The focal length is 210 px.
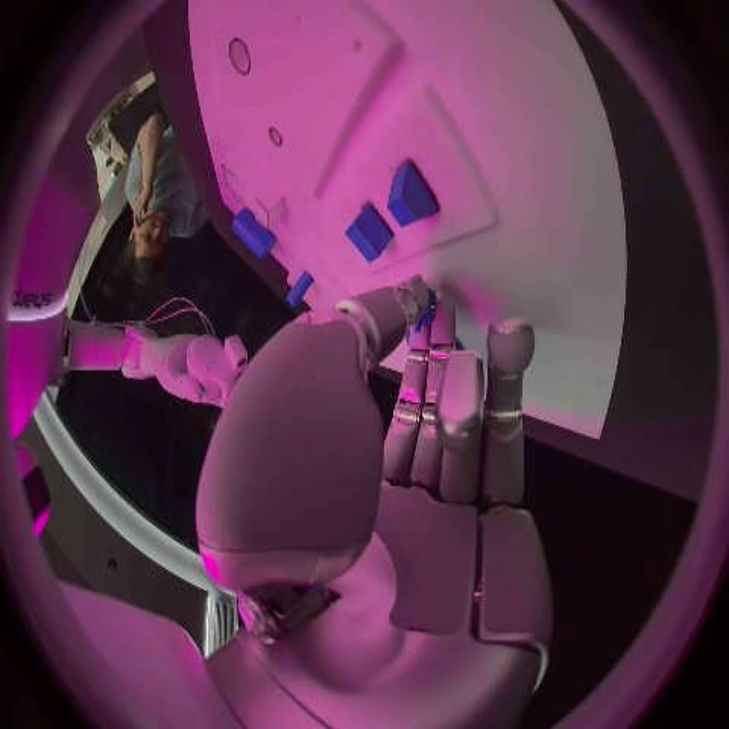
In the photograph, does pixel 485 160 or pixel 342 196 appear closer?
pixel 485 160

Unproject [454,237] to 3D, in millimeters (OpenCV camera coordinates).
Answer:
(41, -47, 84)

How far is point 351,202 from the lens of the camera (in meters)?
0.113

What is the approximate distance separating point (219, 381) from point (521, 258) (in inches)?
17.23

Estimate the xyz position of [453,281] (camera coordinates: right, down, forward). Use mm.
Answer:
(51, -39, 112)

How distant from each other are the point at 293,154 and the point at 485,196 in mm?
117

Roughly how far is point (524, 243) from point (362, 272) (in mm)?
132

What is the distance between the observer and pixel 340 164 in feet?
0.320

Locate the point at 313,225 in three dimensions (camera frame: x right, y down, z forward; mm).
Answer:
(-49, -101, 167)

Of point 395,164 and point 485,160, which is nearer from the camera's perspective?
point 485,160

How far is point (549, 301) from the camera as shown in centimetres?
7.5

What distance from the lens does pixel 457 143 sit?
55 millimetres

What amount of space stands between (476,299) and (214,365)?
16.40 inches

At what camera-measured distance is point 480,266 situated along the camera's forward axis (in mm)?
91

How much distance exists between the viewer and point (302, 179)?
121 millimetres

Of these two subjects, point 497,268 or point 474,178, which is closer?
point 474,178

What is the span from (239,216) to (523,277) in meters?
0.307

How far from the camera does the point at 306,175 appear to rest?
11.5 cm

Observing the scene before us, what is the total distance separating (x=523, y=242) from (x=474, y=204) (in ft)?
0.082

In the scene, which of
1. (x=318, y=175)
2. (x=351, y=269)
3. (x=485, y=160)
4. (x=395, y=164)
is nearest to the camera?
(x=485, y=160)

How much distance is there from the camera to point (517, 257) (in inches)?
2.89

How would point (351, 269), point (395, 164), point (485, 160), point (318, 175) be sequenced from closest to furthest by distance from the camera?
point (485, 160), point (395, 164), point (318, 175), point (351, 269)

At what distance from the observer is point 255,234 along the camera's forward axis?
22.7 cm
